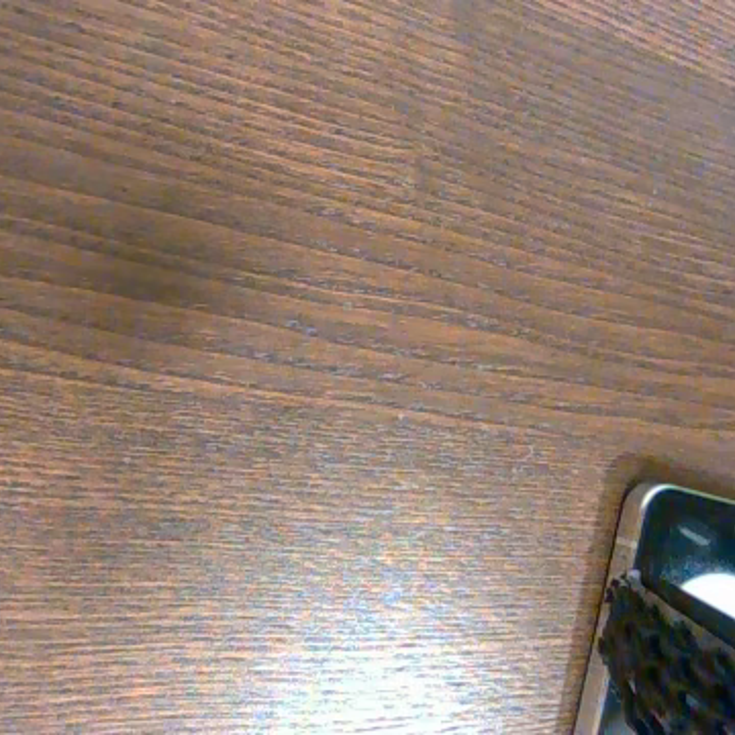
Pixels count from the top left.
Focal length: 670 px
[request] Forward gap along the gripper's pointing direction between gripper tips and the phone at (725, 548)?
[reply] around 70 millimetres
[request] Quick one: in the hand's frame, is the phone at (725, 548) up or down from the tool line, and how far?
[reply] 51 millimetres down
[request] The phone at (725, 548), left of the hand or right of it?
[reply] right
